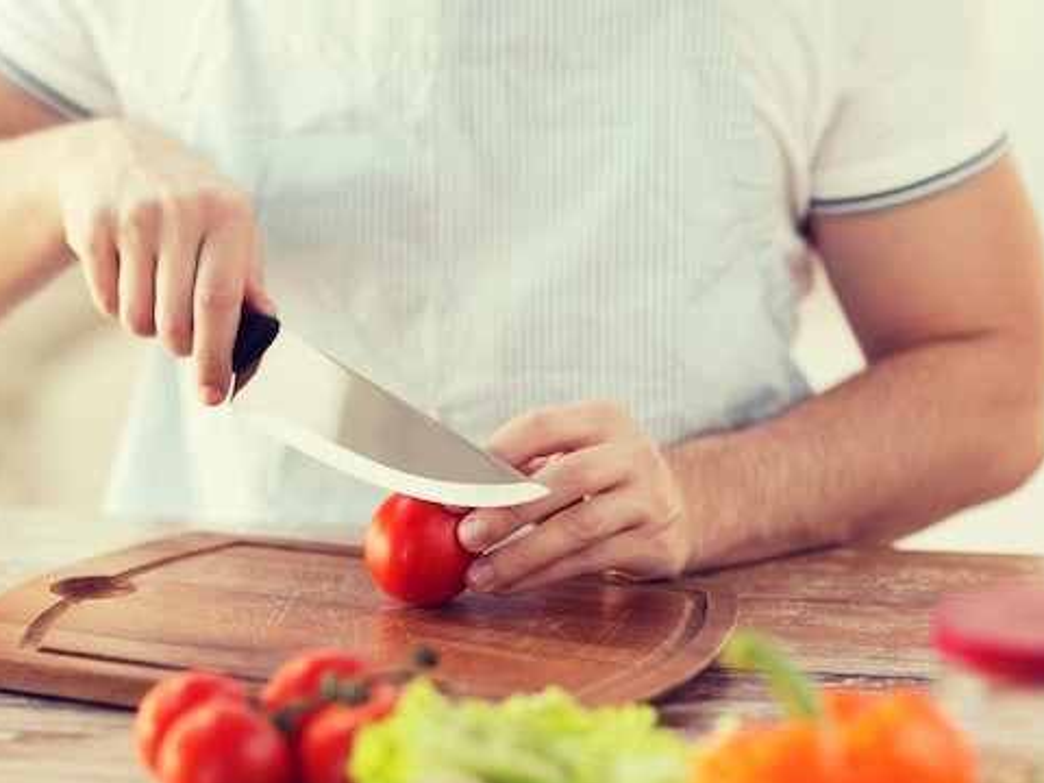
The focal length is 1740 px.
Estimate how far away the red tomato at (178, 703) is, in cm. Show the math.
Edges: (140, 759), (241, 683)
Actual span ≈ 7.2 cm
Apparent span = √((241 - 140)² + (759 - 683)²) = 126 px
Distance from the camera = focal length · actual span / apparent span = 1740 · 7.2 / 126 = 99.4 cm
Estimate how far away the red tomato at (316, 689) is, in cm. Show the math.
Edges: (265, 711), (362, 659)
Actual span ≈ 6.3 cm
Apparent span = √((362 - 265)² + (711 - 659)²) = 110 px
Distance from the camera = focal length · actual span / apparent span = 1740 · 6.3 / 110 = 99.7 cm
